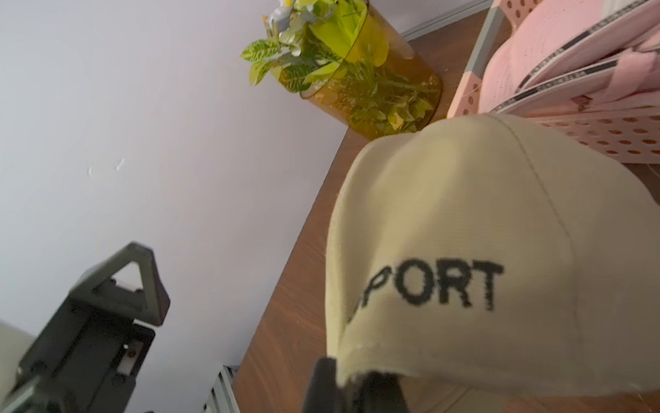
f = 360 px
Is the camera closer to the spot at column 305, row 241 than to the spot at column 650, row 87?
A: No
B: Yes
A
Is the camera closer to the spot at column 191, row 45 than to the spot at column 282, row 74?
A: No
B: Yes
A
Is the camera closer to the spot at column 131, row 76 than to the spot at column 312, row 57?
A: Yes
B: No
B
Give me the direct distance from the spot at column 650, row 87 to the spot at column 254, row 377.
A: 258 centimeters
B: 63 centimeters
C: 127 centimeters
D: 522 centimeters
B
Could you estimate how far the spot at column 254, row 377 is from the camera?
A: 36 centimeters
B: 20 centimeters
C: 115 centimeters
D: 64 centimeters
D
